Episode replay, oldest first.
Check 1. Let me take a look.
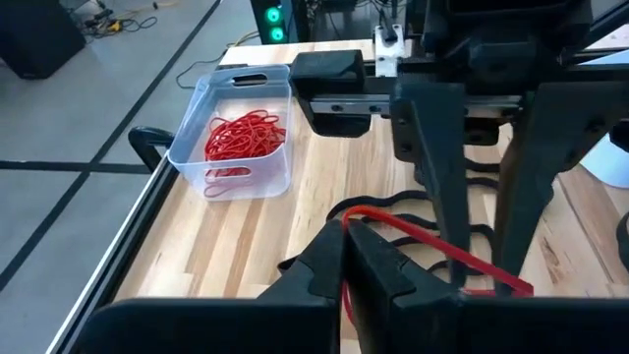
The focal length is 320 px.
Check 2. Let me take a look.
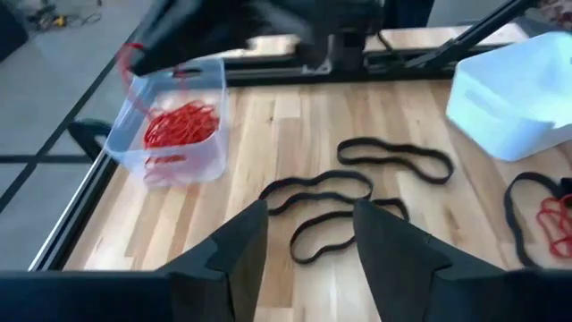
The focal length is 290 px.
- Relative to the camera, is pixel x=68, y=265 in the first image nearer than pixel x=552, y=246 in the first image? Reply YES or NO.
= NO
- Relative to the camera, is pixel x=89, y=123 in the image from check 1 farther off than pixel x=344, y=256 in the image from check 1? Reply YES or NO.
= YES
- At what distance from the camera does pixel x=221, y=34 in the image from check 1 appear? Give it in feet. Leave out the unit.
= 9.0
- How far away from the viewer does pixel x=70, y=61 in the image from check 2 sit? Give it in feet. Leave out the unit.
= 8.0
